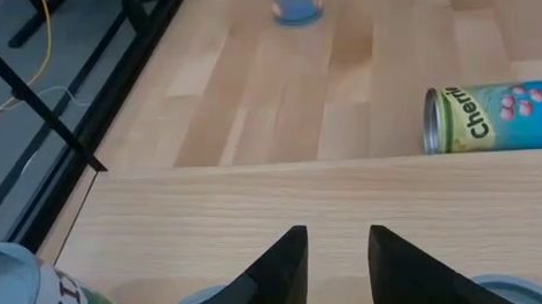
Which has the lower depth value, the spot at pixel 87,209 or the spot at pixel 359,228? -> spot at pixel 359,228
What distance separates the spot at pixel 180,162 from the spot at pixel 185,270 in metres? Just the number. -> 0.149
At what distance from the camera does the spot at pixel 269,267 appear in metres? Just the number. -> 0.076
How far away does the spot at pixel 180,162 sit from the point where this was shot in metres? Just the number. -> 0.375
